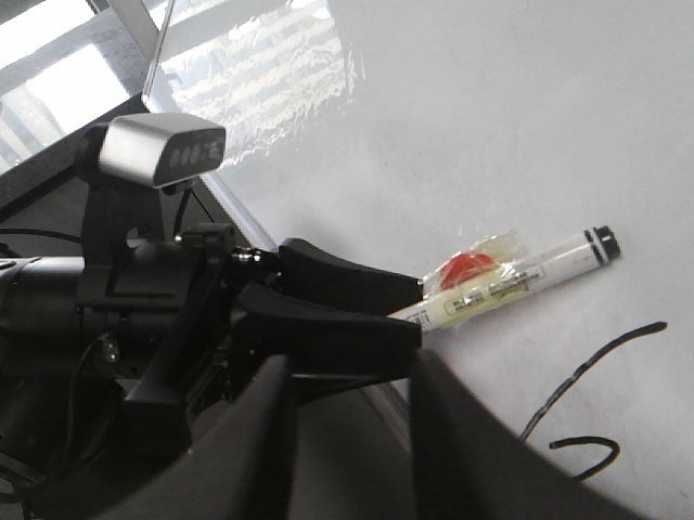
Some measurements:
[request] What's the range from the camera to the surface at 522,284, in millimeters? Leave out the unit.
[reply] 249
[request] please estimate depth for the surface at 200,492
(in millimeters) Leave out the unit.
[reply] 65
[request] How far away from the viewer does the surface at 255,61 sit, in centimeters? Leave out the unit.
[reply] 51
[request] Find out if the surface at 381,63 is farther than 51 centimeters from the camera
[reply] No.
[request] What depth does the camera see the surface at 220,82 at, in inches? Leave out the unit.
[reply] 22
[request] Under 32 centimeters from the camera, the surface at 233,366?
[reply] Yes.
